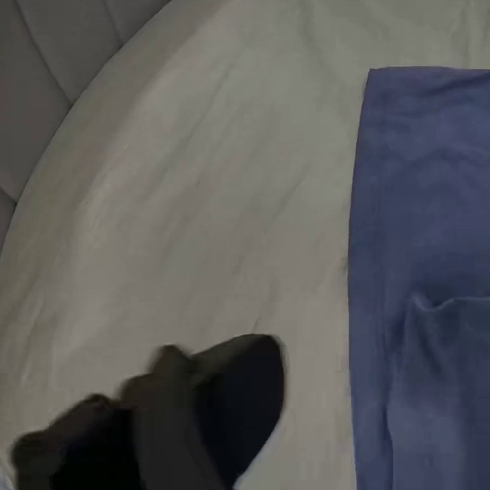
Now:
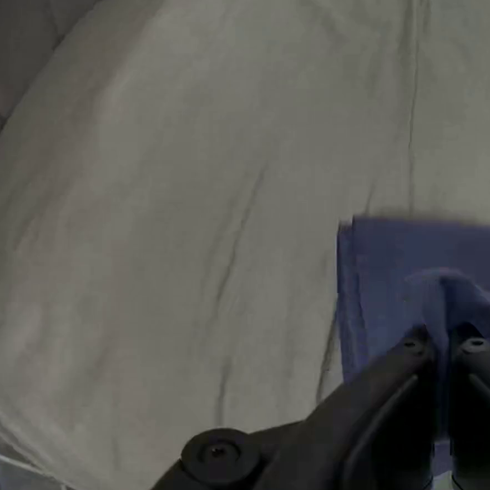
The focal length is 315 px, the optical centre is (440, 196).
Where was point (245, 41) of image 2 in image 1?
[229, 140]
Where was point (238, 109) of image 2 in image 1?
[207, 264]
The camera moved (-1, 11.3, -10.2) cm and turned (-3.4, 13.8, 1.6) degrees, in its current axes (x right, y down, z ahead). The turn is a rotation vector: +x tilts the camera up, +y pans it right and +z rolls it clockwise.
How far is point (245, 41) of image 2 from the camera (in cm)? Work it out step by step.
Same point in image 1: (229, 140)
Lens distortion: too large to triangulate
Depth by eye ≈ 26.5 cm
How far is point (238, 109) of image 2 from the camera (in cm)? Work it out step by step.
Same point in image 1: (207, 264)
Lens distortion: too large to triangulate
Depth by eye ≈ 22.6 cm
